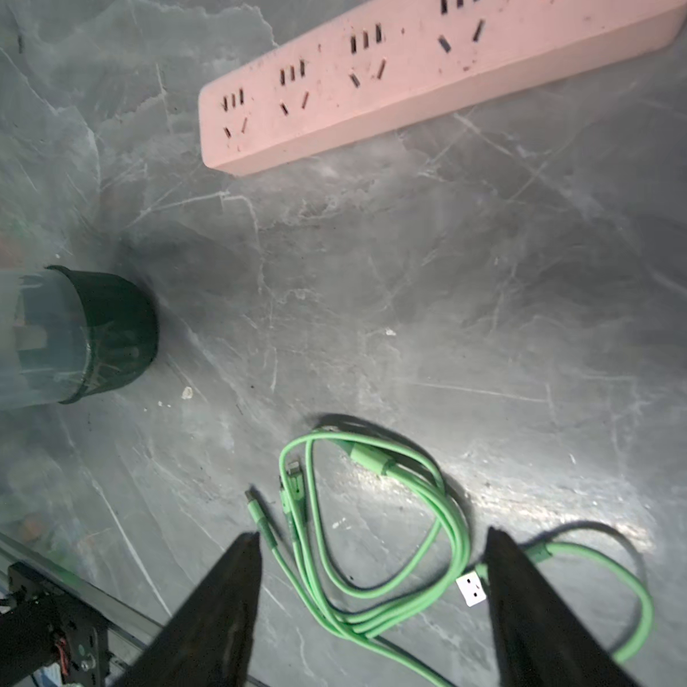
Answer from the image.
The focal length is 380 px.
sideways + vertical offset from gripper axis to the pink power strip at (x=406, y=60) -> Move 17 millimeters to the right and 111 millimeters up.
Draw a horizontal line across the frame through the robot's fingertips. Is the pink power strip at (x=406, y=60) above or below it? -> The pink power strip at (x=406, y=60) appears above the robot's fingertips in the frame.
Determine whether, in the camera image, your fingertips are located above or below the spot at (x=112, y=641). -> The fingertips appear above the spot at (x=112, y=641) in the camera image.
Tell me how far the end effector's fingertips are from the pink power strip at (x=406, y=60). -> Estimated at 167 millimeters.
